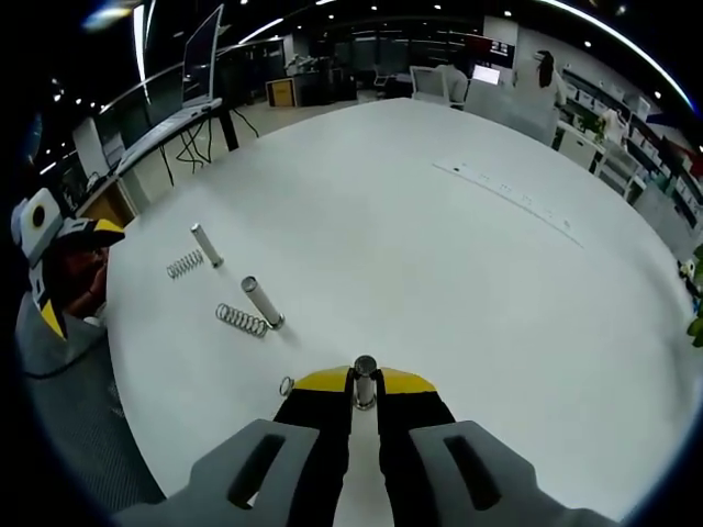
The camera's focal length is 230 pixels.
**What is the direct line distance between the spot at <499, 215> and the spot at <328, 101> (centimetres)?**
532.9 cm.

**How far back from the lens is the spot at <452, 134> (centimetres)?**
49.4 cm.

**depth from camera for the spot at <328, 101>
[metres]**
4.120 m.

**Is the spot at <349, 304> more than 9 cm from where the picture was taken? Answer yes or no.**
Yes.

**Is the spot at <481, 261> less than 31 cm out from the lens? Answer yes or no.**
Yes.

